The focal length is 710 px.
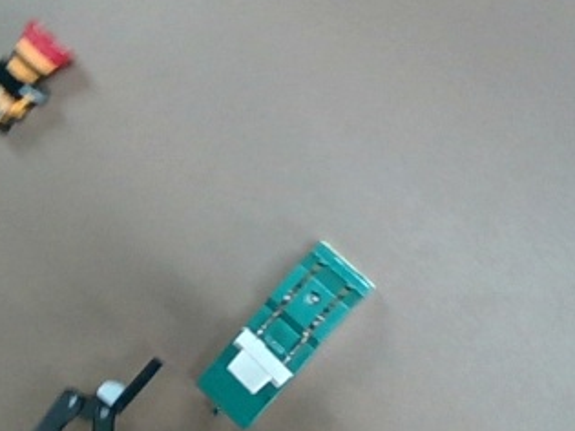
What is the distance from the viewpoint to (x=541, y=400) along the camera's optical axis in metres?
0.438

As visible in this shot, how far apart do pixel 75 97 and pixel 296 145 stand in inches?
6.36

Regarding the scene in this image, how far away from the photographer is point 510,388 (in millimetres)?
441

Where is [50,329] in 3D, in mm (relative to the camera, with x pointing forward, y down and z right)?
(477, 79, -164)

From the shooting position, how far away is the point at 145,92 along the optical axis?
1.604 ft

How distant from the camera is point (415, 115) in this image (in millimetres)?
466

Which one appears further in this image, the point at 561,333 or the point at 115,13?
the point at 115,13

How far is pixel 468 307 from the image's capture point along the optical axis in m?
0.449

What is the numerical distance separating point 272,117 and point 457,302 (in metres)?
0.170

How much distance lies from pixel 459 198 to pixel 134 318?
22.8 centimetres

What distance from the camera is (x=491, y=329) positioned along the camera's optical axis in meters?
0.446

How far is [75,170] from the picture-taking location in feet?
1.601

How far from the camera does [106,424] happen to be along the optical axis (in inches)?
15.09

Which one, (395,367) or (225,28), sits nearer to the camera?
(395,367)

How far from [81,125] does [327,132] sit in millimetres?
173

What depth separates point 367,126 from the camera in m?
0.469

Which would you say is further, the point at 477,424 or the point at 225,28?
the point at 225,28

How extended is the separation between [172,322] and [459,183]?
0.681 feet

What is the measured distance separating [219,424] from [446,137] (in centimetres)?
23.7

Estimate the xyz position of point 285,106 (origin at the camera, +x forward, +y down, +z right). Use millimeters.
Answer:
(477, -73, -2)

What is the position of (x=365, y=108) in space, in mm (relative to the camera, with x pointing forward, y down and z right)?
(470, -70, 51)
